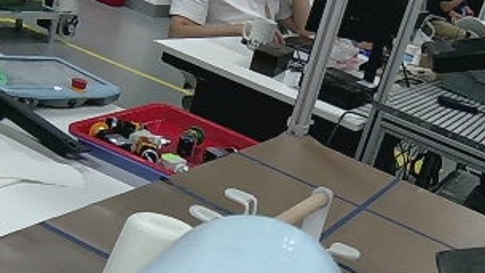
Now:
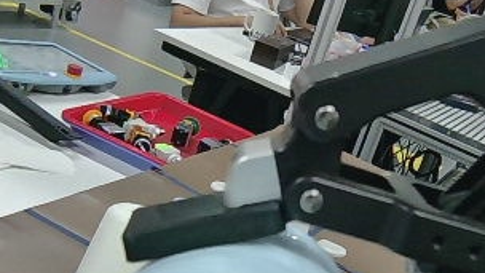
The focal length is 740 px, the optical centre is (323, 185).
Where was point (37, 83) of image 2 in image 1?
[42, 98]
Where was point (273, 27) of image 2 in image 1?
[271, 36]
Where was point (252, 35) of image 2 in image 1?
[251, 44]
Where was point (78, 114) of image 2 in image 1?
[85, 127]
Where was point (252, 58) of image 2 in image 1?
[252, 66]
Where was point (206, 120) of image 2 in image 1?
[210, 129]
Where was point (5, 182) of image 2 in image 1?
[17, 197]
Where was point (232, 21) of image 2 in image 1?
[230, 30]
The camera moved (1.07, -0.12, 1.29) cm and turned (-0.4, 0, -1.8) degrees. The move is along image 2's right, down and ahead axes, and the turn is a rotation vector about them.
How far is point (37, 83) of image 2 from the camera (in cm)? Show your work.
Match in image 1: (42, 98)
Lens distortion: small
With the camera's turn undone = (42, 98) rotated by (0.4, 0, 1.8) degrees = (45, 84)
Disparity in x = 45 - 37 = 8 px, too small to triangulate
Estimated depth ~ 132.3 cm
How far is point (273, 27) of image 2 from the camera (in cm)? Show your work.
Match in image 1: (271, 36)
Lens distortion: small
With the camera's turn undone = (271, 36) rotated by (0.4, 0, 1.8) degrees = (276, 29)
Disparity in x = 276 - 273 = 3 px, too small to triangulate
Estimated depth ~ 249.7 cm
